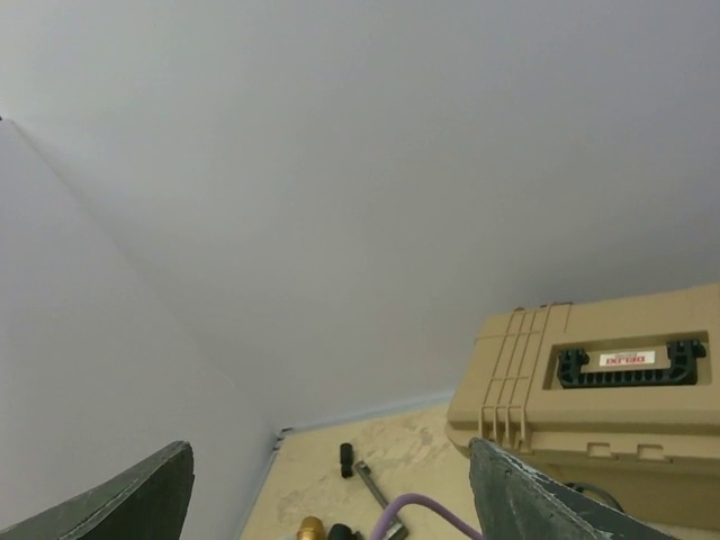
(1) What distance separates the point at x=397, y=468 from the point at x=704, y=433, in centimetres? A rough figure will do.
Solution: 39 cm
(2) The point at x=510, y=467 is how far from the camera, in centimetres? A rough figure will do.
Solution: 9 cm
(3) How far is the point at x=324, y=88 located from the point at x=393, y=131, in centimetres? A rough figure will do.
Solution: 8 cm
(4) depth of the point at x=187, y=286
Measure in centimetres. A rough figure will do.
Solution: 74 cm
